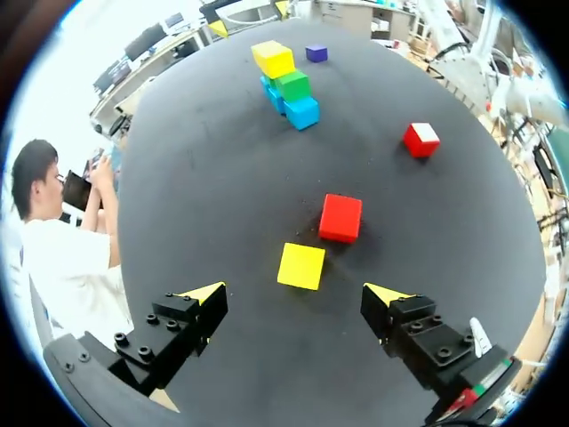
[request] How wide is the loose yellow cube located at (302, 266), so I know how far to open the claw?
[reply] Roughly 0.031 m
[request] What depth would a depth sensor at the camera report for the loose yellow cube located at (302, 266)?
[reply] Roughly 0.133 m
